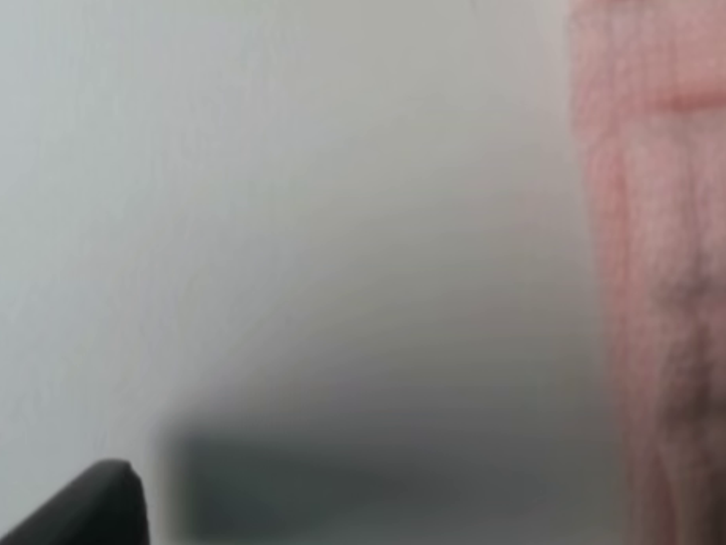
how far behind the point at x=224, y=2, depth-wise, is the point at x=194, y=530 in inches? A rough figure will do. Write numbers in words.
one inch
Estimate how far the point at x=194, y=530 lies from the point at x=320, y=215 in the physical scene. Answer in inches. A rough figure will do. Write numbers in words.
two inches
How far apart, point to point, are the point at x=501, y=175 and the point at x=63, y=375 in inches? A rough figure will do. Write numbers in words.
two inches
What distance separates the point at x=11, y=14 from the point at x=536, y=2 in inches? A rough figure will do. Write numbers in words.
two inches
please estimate depth for the point at x=63, y=375
Answer in inches. A rough figure will do. Write numbers in words.
five inches
Estimate how far from the lens the point at x=320, y=215 is. Answer in inches. A rough figure will do. Write numbers in words.
four inches
Depth reading at the point at x=11, y=14 in inches? A rough figure will do. Write numbers in words.
four inches
